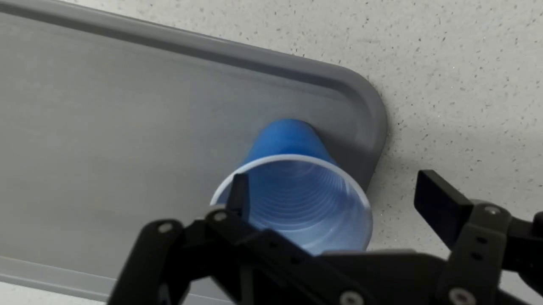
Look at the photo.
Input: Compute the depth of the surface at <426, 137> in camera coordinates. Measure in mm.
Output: 278 mm from the camera.
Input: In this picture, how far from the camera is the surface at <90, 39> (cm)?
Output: The depth is 26 cm.
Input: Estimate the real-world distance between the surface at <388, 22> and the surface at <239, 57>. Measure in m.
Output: 0.12 m
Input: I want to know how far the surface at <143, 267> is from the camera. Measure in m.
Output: It's roughly 0.09 m from the lens.
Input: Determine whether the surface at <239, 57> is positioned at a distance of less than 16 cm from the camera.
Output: nope
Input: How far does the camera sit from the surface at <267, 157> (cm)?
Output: Estimated at 16 cm.
